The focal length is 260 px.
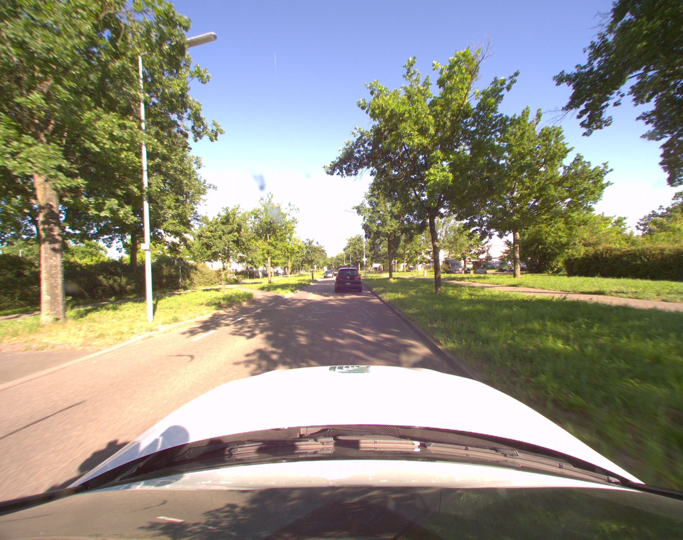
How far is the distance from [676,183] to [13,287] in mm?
27883

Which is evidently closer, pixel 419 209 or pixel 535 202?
pixel 419 209

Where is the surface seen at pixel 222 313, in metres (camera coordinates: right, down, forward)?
(-5.18, 1.85, 10.69)

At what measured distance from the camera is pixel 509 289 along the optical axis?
12262mm

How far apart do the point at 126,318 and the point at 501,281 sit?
60.4 ft

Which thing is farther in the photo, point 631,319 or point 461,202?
point 461,202

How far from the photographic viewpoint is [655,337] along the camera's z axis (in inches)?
155

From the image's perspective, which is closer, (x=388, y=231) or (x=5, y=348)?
(x=5, y=348)

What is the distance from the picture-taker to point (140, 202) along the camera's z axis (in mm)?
8535

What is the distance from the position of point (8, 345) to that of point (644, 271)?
27.5m

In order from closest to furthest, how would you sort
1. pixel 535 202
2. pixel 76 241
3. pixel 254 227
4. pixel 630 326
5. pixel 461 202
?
pixel 630 326
pixel 461 202
pixel 76 241
pixel 535 202
pixel 254 227

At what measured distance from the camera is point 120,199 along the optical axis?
25.8 feet

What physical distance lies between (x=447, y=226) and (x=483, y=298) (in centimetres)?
2334

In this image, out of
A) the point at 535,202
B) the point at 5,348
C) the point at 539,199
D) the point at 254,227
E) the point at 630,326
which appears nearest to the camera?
the point at 630,326

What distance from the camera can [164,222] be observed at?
22919mm

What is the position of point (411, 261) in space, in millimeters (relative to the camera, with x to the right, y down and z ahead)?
(16973, -1723, 66848)

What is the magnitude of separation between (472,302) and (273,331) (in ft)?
21.9

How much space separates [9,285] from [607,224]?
4546 centimetres

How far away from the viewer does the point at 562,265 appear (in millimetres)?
26505

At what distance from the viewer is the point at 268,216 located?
24.0 m

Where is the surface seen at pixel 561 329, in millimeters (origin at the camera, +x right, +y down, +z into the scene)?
(4166, 1166, 4957)

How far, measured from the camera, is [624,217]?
3113 centimetres

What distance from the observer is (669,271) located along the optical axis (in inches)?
560
